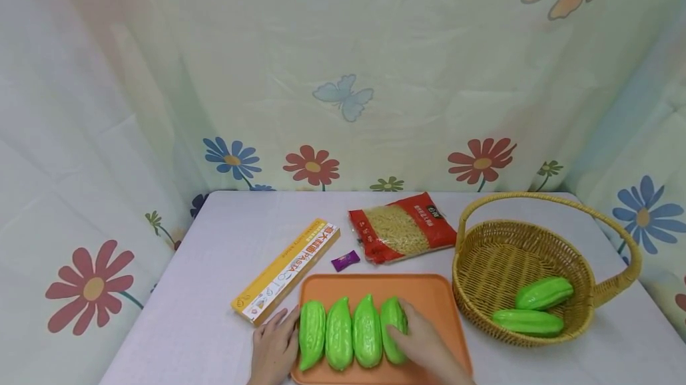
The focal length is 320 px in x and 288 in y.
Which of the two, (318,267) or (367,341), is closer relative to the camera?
(367,341)

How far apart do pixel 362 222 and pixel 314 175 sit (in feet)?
0.68

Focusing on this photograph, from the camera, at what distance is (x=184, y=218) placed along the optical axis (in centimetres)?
89.1

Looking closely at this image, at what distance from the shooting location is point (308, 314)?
23.28 inches

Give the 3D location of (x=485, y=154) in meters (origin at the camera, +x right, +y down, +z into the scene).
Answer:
(0.342, -0.101, 0.752)

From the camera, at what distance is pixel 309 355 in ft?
1.79

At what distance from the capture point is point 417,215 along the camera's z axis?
75.9 centimetres

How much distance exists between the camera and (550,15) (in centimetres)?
52.8

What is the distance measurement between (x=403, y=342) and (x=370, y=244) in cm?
25.2

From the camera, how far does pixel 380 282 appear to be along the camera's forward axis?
2.228ft

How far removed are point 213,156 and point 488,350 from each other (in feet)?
2.52

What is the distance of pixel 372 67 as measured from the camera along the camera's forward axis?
604 millimetres

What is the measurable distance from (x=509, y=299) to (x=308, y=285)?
40.1 cm

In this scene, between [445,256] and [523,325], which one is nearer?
[523,325]

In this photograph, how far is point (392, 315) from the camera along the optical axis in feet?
1.89

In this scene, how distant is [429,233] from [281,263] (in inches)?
13.28

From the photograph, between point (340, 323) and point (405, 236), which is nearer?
point (340, 323)

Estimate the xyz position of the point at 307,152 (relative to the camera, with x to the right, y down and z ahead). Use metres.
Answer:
(-0.090, -0.113, 0.795)

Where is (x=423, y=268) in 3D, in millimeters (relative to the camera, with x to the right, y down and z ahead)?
(172, 178, 684)

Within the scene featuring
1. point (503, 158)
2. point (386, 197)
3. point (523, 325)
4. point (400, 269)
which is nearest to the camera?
point (523, 325)

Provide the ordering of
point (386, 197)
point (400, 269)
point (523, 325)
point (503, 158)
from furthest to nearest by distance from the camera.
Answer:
1. point (386, 197)
2. point (503, 158)
3. point (400, 269)
4. point (523, 325)

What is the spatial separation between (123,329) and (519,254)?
827 mm

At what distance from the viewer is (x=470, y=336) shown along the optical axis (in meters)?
0.58
